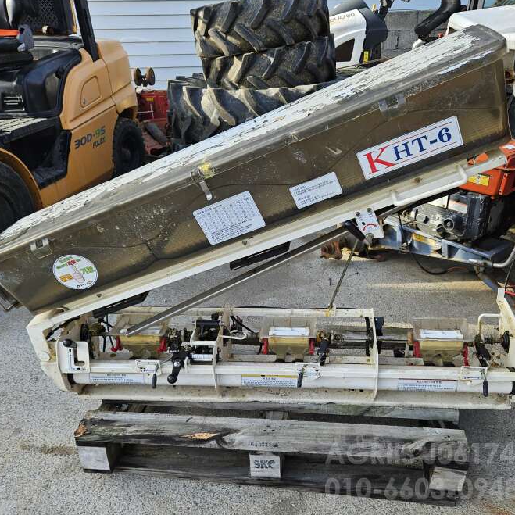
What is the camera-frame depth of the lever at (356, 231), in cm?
169.7
